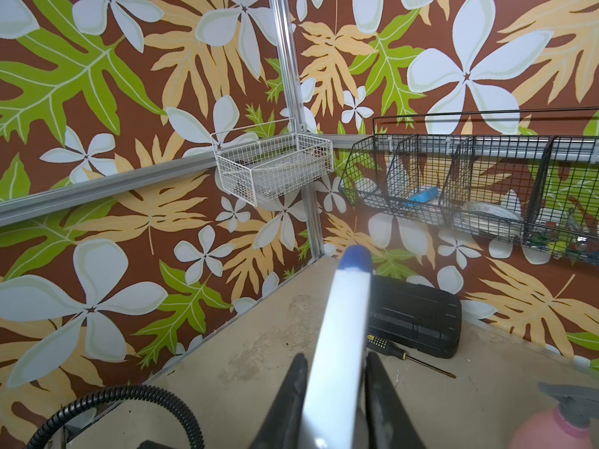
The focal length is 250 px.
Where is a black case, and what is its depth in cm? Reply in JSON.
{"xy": [416, 314], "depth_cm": 55.0}
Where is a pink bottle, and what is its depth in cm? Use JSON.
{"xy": [558, 427], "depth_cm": 29.9}
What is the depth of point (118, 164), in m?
0.489
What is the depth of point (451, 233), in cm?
59.5
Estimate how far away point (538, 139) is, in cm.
39.9
